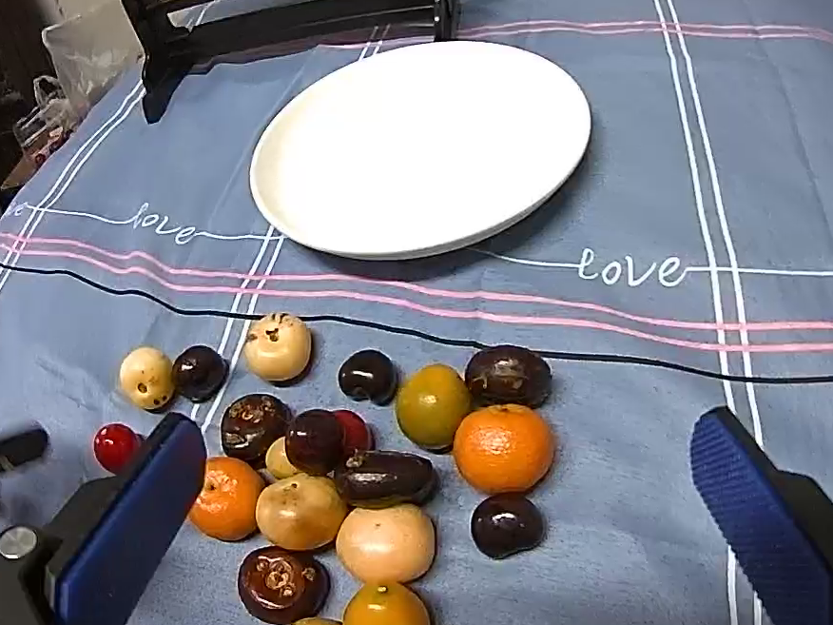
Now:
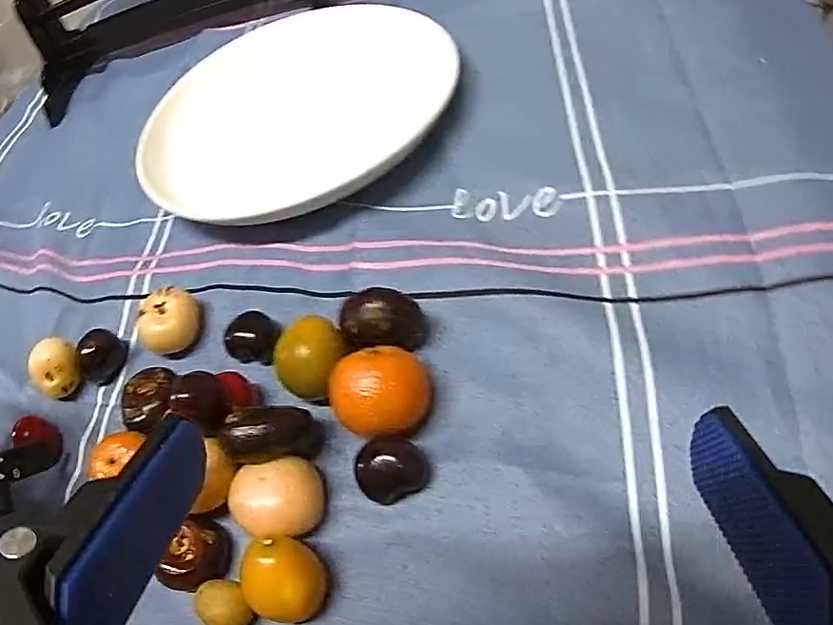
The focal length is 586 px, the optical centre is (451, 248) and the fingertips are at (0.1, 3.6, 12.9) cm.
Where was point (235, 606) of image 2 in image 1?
out of view
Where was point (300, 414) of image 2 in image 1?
[421, 464]
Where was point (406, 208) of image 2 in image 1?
[532, 262]
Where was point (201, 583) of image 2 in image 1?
[297, 619]
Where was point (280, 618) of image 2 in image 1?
out of view
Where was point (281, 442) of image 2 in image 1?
[403, 492]
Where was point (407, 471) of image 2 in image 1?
[526, 530]
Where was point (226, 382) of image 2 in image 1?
[343, 422]
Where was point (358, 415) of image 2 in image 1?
[485, 472]
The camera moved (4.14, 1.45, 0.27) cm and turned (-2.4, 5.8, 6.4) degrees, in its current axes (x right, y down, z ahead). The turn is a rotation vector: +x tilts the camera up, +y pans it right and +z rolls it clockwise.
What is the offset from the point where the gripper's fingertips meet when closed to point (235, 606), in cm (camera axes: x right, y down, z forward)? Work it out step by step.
Same point in image 1: out of view, so can't triangulate
Depth by eye ~ 21.1 cm
Right of the camera ~ -9.6 cm
Down from the camera ~ 15.8 cm
From the fingertips = (right, down, depth) - fingertips = (-9.6, 15.8, 21.1) - (0.1, 3.6, 12.9) = (-9.7, 12.2, 8.2) cm
Between the fingers? no
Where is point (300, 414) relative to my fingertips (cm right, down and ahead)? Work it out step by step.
Same point in image 1: (421, 464)
Lens distortion: too large to triangulate
Depth by eye ~ 25.6 cm
Right of the camera ~ -7.0 cm
Down from the camera ~ 7.6 cm
From the fingertips = (right, down, depth) - fingertips = (-7.0, 7.6, 25.6) - (0.1, 3.6, 12.9) = (-7.1, 4.0, 12.7) cm
Between the fingers? no
